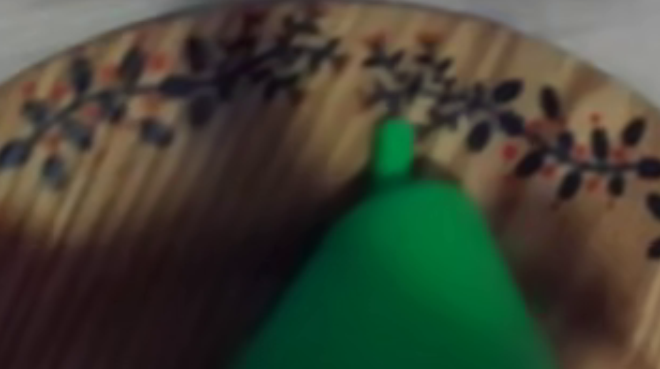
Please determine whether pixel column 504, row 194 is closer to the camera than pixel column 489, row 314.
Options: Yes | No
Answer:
No
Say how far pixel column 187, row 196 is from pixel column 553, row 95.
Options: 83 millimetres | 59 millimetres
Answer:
83 millimetres
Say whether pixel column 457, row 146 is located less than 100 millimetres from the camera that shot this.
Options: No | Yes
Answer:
No
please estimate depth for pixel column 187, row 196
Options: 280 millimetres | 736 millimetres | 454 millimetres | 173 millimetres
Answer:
173 millimetres
